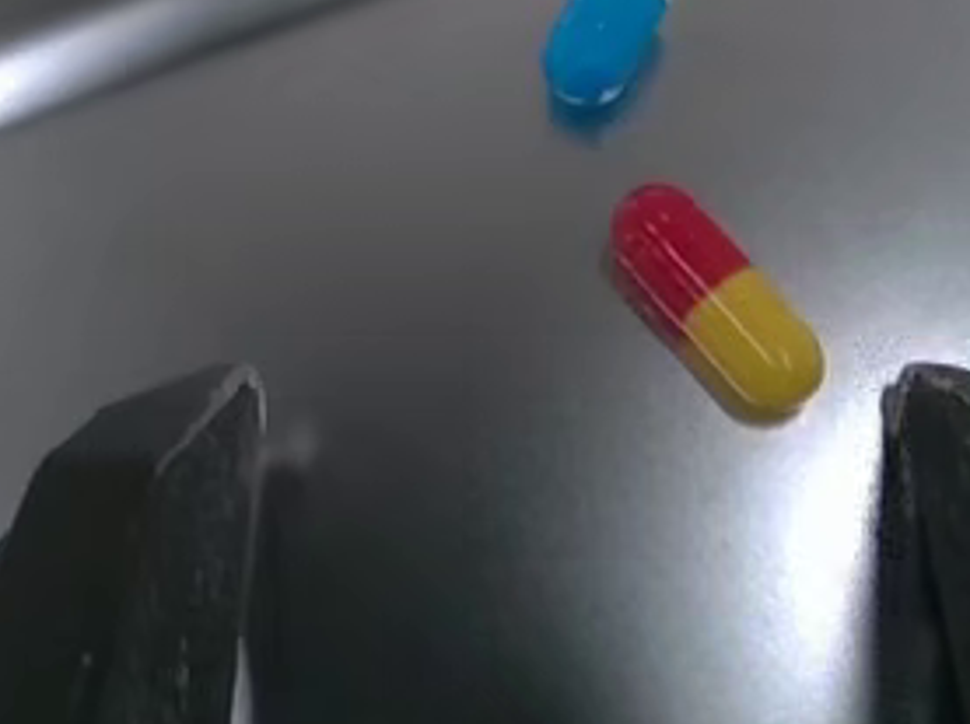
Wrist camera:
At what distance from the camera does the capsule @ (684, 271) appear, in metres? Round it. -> 0.11
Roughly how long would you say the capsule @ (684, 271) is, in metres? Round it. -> 0.02
